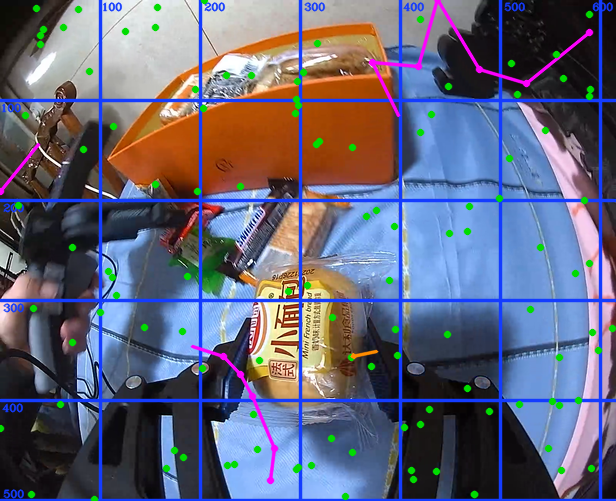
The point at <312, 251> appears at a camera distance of 7.5 inches.
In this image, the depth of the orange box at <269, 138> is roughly 7.0 inches.
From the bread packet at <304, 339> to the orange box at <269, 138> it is 6.5 inches.
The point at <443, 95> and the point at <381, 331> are 13.5 inches apart.
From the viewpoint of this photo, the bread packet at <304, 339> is 3.3 inches away.
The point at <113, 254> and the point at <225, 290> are 10.6 inches apart.
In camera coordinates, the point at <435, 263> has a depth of 6.9 inches.
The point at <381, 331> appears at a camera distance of 6.6 inches.
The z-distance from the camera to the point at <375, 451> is 5.2 inches.
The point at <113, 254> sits 11.8 inches from the camera.
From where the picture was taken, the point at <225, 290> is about 8.4 inches away.
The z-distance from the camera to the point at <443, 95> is 9.7 inches.
